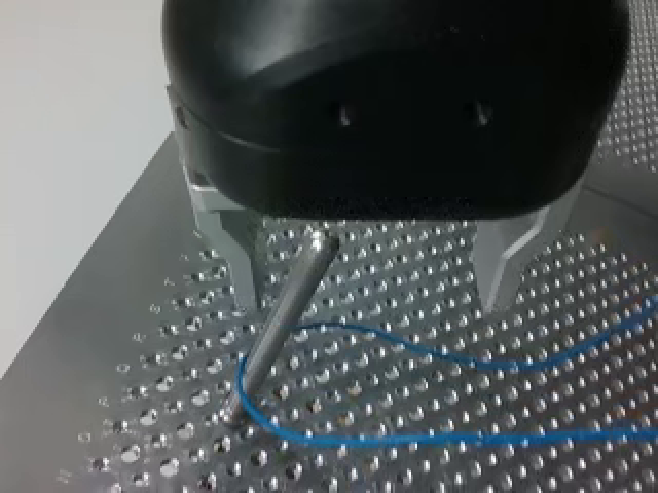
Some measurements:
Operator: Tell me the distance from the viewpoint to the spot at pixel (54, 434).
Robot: Its depth is about 11.8 in.
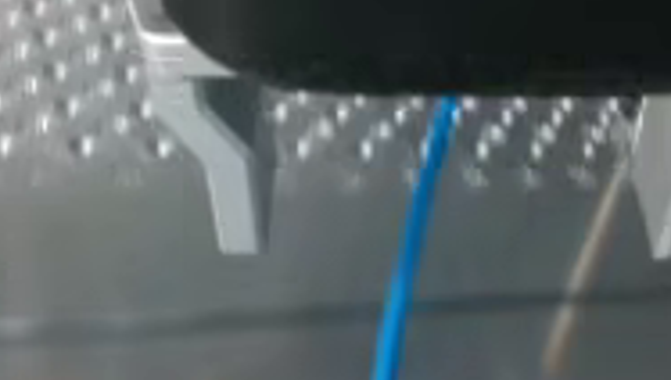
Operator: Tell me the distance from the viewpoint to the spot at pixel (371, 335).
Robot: Its depth is about 9.6 in.
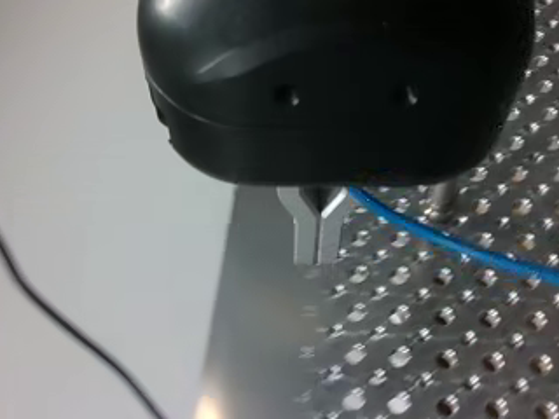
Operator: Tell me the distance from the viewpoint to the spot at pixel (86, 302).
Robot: Its depth is about 11.1 in.
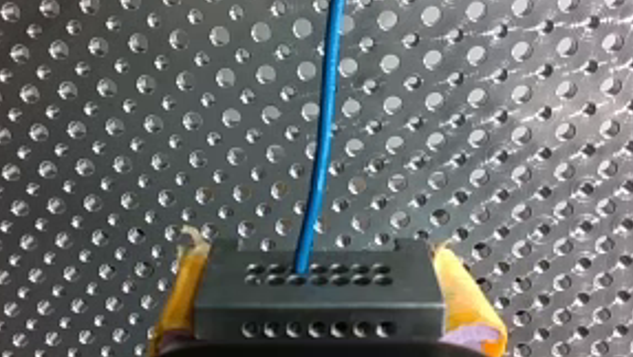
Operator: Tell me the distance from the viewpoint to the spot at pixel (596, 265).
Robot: Its depth is about 13.4 in.
